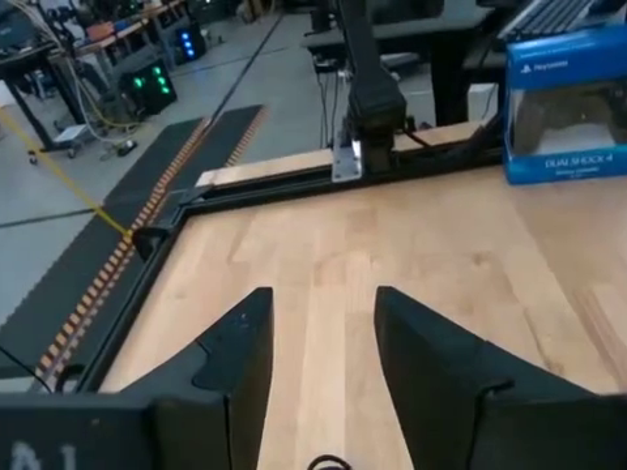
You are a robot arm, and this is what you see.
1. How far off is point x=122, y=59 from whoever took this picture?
466.4 centimeters
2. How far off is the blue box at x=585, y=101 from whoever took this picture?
56.1 centimeters
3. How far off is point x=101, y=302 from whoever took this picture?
202.4 centimeters
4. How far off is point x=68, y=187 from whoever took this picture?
342.5 centimeters
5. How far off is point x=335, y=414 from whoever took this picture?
40.6 centimeters
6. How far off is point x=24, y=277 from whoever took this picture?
240.7 centimeters
